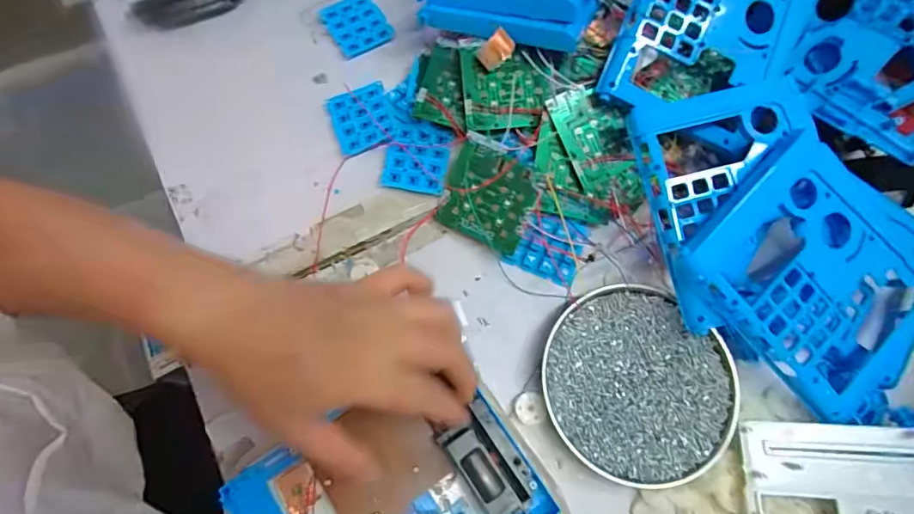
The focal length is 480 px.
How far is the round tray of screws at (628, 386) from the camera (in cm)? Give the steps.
Endpoints: (640, 284), (640, 489)
Physical size: about 14.9 cm
Size in pixels = 489 - 284 = 205 px
Depth = focal length * physical size / size in pixels = 480 * 14.9 / 205 = 34.9 cm
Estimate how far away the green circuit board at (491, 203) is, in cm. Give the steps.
Endpoints: (505, 152), (469, 238)
Physical size: about 7.2 cm
Size in pixels = sqrt((505 - 469)^2 + (238 - 152)^2) = 93 px
Depth = focal length * physical size / size in pixels = 480 * 7.2 / 93 = 37.2 cm
